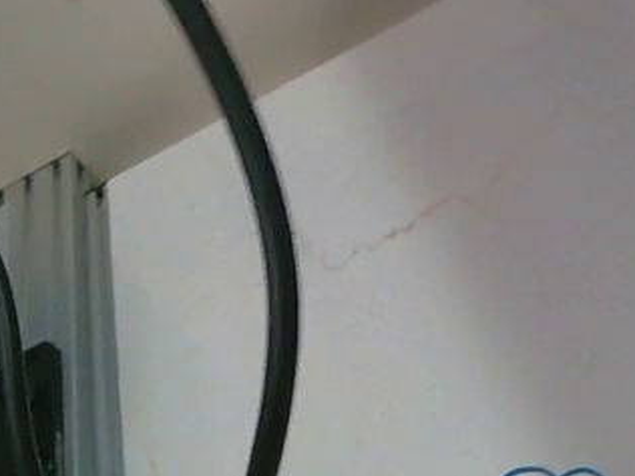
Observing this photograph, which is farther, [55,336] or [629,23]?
[55,336]

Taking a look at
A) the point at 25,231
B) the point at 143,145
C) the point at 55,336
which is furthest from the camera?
the point at 143,145

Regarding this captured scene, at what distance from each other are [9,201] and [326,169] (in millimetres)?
308

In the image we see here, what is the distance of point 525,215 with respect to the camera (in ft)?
1.428

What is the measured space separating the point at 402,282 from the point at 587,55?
191 mm

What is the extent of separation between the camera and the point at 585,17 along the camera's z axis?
51.8 cm

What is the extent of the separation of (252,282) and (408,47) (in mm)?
215

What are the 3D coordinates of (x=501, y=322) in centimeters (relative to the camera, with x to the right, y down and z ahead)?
(9.4, 4.3, 39.9)

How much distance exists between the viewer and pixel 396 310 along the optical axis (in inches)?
17.02

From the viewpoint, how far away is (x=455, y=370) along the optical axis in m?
0.392

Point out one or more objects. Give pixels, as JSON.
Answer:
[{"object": "black cable", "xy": [280, 326]}]

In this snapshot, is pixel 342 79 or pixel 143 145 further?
pixel 143 145

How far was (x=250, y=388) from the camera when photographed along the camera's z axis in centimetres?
44.1

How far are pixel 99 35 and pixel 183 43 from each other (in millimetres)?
65

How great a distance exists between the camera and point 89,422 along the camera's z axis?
1.559 ft

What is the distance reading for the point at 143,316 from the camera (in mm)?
517

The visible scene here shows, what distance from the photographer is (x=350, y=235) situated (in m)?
0.484

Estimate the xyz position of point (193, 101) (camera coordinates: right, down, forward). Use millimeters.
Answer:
(-105, -116, 682)
